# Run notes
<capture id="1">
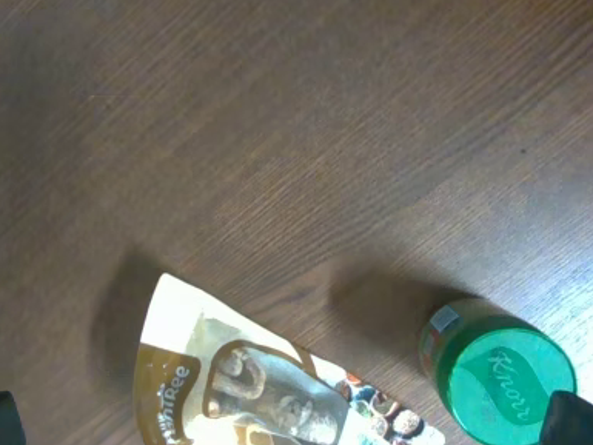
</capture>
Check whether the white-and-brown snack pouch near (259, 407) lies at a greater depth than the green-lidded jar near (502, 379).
yes
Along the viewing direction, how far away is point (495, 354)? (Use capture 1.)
approximately 0.254 metres
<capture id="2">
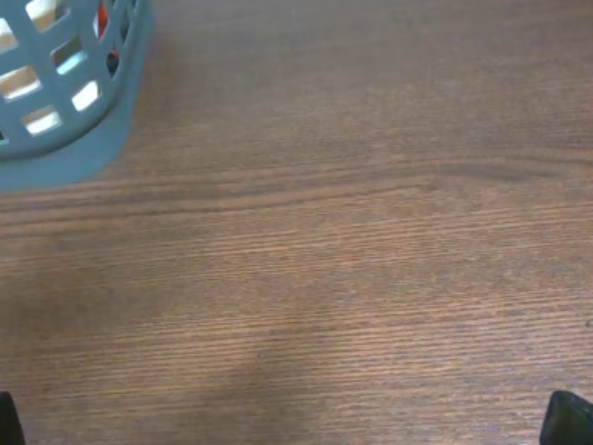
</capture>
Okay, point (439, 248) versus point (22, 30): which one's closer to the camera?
point (22, 30)
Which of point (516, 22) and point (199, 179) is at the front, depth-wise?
point (199, 179)
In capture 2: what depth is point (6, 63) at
approximately 0.209 metres
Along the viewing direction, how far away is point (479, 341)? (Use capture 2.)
approximately 0.208 metres
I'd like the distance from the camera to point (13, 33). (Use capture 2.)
approximately 0.199 metres
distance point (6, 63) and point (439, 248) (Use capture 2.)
approximately 0.208 metres
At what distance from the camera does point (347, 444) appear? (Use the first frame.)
approximately 0.314 metres
